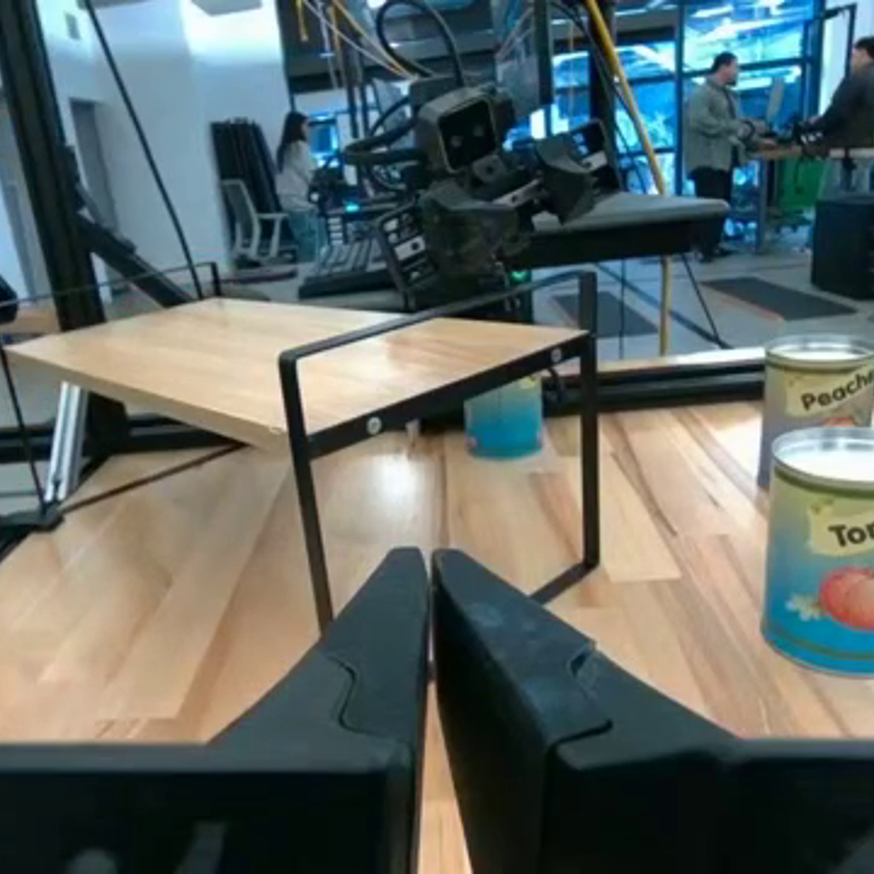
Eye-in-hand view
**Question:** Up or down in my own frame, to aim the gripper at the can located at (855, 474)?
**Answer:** Down

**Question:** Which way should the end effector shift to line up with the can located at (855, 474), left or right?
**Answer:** Right

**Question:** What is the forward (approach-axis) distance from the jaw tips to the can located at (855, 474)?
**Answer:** 220 mm

